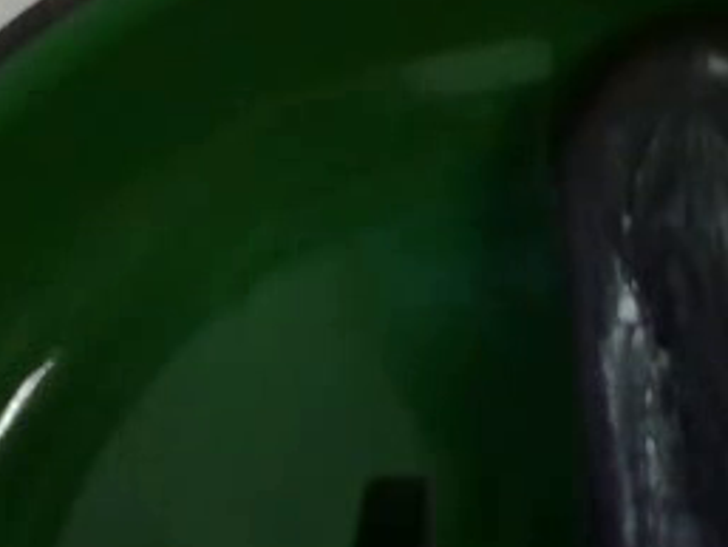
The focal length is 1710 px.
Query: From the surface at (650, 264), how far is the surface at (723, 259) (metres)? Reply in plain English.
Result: As the crow flies, the surface at (650, 264) to the surface at (723, 259) is 0.009 m.
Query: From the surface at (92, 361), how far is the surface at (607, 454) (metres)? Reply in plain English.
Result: As the crow flies, the surface at (92, 361) to the surface at (607, 454) is 0.073 m.
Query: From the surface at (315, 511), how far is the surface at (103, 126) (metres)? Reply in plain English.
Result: As the crow flies, the surface at (315, 511) to the surface at (103, 126) is 0.057 m.
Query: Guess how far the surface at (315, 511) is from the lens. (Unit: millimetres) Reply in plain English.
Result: In camera coordinates, the surface at (315, 511) has a depth of 229 mm.
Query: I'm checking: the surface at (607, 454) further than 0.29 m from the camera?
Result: no
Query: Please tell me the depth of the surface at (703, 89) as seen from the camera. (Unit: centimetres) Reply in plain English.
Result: The range from the camera to the surface at (703, 89) is 19.9 cm.
